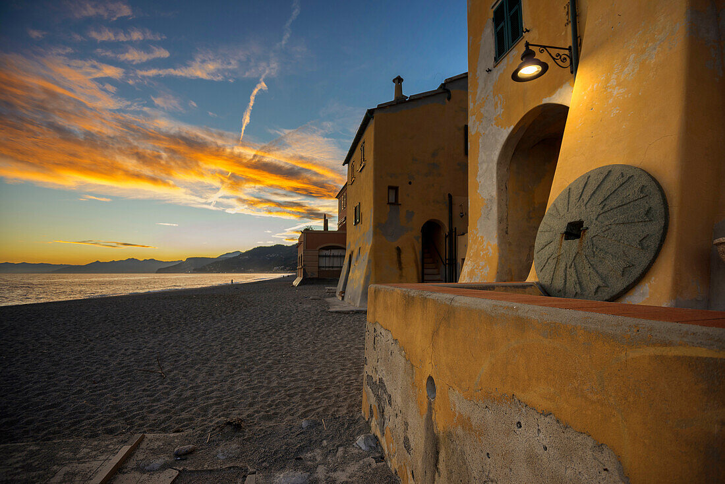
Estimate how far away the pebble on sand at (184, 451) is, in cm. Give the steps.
Edges: (173, 453), (196, 447)
Real size ≈ 21.4 cm
Size in pixels = sqrt((196 - 173)^2 + (453 - 447)^2) = 24 px
Focal length ≈ 320 px
Depth = focal length * real size / size in pixels = 320 * 21.4 / 24 = 285.3 cm
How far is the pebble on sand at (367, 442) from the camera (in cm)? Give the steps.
Edges: (355, 442), (377, 442)
Real size ≈ 20.8 cm
Size in pixels = 377 - 355 = 22 px
Depth = focal length * real size / size in pixels = 320 * 20.8 / 22 = 302.5 cm
